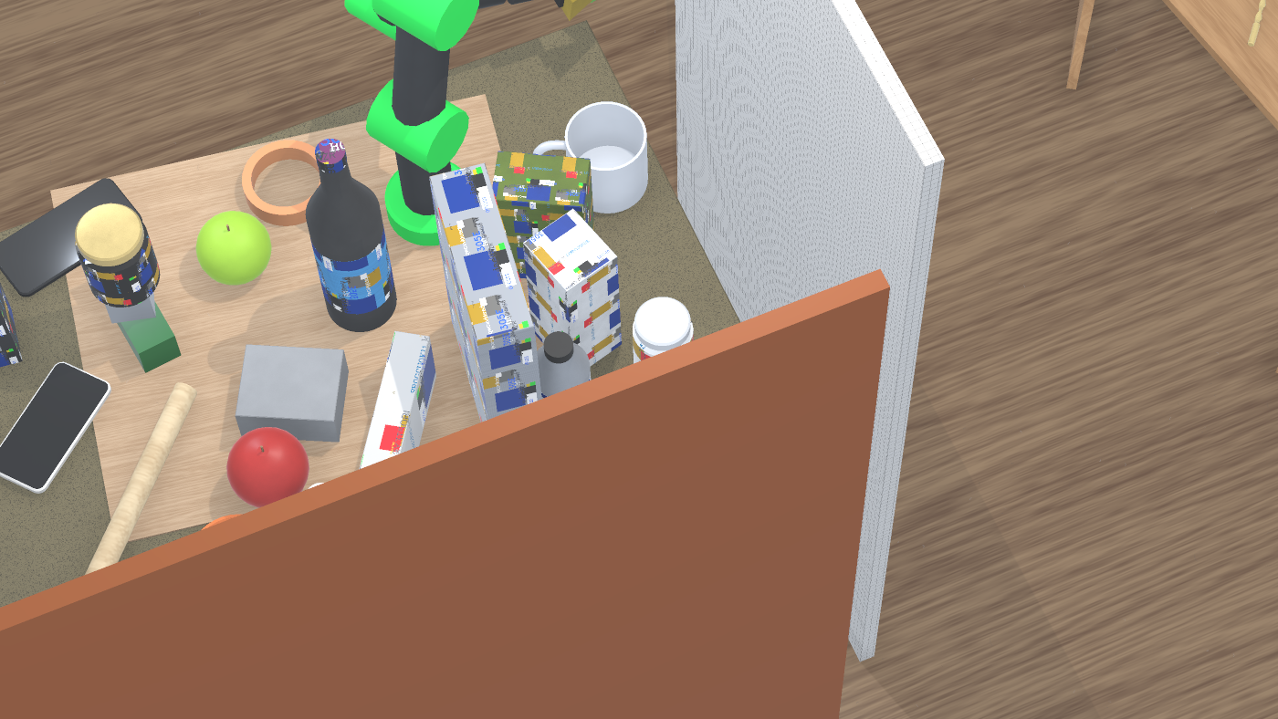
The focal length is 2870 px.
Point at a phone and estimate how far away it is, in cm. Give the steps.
Pixel: (51, 426)
Edge pixels: (13, 482), (86, 372)
Apparent size = sqrt((86 - 13)^2 + (482 - 372)^2) = 132 px
Actual size: about 14.2 cm
Depth = focal length * actual size / apparent size = 2870 * 14.2 / 132 = 308.7 cm
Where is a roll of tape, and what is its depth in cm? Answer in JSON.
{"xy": [264, 161], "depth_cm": 315.7}
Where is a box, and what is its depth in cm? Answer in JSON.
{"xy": [574, 286], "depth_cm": 287.6}
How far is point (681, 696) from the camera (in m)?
3.129
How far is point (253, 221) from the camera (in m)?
3.062
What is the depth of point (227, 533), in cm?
239.3
